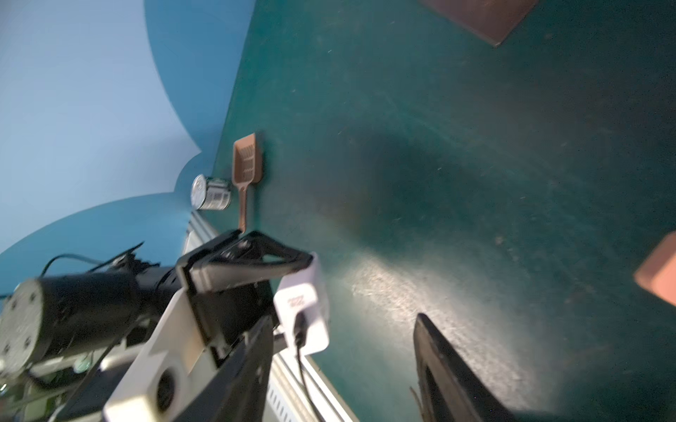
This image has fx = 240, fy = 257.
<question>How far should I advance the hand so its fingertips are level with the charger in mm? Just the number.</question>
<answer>56</answer>
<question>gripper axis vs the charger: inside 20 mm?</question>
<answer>Nope.</answer>
